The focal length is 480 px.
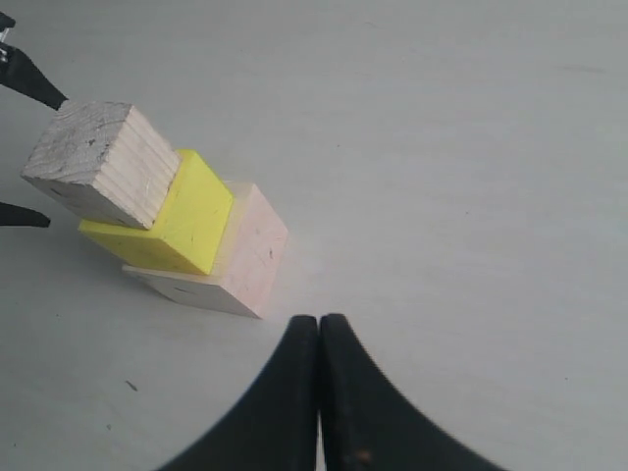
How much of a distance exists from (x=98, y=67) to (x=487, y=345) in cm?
54.7

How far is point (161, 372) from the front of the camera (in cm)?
39.2

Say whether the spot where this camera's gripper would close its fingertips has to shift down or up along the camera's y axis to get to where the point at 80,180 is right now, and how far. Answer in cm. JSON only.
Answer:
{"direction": "up", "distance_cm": 5.1}

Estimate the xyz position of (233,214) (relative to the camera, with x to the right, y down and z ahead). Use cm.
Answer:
(-5.6, -0.1, 33.9)

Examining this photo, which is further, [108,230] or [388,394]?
[108,230]

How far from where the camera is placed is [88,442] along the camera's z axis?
0.38 meters

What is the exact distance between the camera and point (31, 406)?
411 mm

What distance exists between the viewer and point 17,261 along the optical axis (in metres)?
0.49

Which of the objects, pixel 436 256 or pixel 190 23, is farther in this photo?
pixel 190 23

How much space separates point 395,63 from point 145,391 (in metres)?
0.37

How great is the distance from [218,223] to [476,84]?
0.27 metres

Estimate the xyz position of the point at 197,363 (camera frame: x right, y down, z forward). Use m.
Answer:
(-0.091, 0.117, 0.386)

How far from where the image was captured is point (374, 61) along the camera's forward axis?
0.48 meters

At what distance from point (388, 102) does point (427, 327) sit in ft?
0.70

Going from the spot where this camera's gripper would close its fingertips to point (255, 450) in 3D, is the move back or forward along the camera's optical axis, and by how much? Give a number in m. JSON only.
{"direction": "back", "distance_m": 0.056}

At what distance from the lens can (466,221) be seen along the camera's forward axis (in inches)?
14.93

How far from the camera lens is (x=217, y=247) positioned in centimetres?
32.9

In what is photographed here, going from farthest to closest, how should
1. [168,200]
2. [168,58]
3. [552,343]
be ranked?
[168,58] → [552,343] → [168,200]

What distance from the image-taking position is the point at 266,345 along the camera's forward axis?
37.7cm

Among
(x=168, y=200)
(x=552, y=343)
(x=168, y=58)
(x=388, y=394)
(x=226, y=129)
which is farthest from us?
(x=168, y=58)

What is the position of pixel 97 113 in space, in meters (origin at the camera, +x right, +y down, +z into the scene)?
(-0.112, -0.053, 0.254)

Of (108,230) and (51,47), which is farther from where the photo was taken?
(51,47)

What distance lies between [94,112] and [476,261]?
274mm

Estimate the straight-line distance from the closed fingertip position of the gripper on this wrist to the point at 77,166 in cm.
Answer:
17.8

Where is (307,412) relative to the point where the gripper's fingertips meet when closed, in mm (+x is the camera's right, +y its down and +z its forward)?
(-2, -2, -42)

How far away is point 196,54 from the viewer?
22.30 inches

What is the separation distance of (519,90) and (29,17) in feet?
2.24
